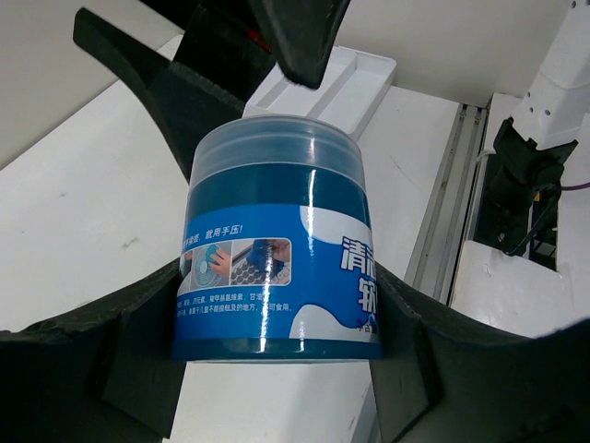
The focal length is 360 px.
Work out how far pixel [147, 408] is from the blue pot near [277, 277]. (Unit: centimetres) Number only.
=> 4.9
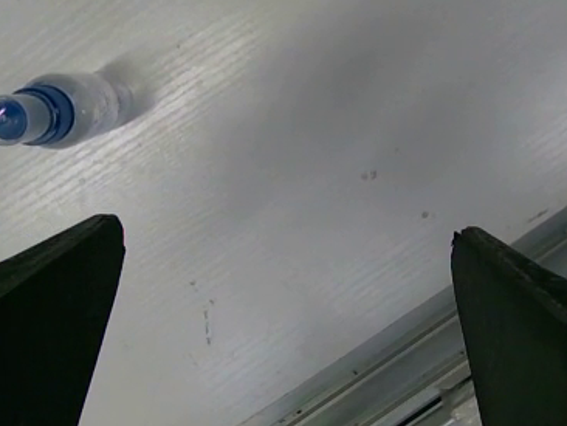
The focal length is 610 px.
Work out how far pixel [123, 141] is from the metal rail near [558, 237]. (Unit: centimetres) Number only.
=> 25.9
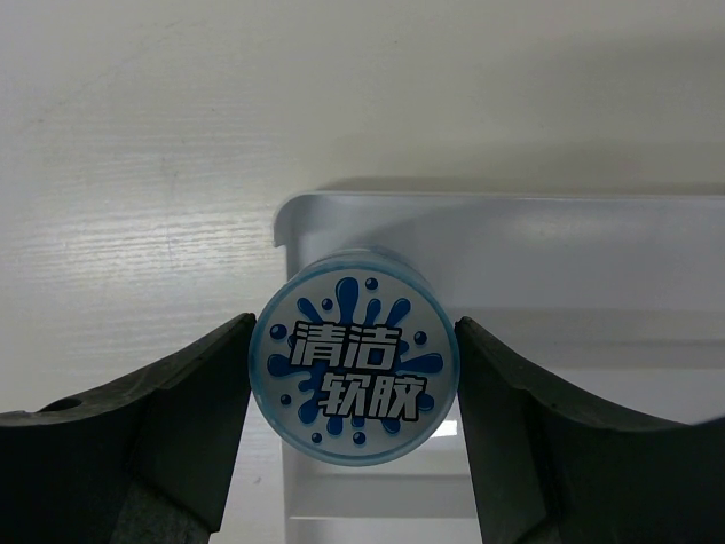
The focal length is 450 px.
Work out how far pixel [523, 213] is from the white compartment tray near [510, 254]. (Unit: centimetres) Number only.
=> 2.2
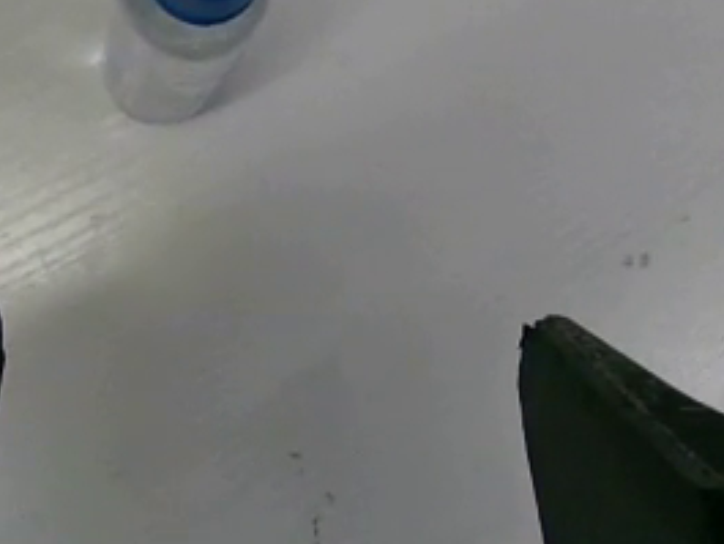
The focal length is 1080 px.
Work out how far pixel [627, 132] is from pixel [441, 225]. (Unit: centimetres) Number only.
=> 6.6
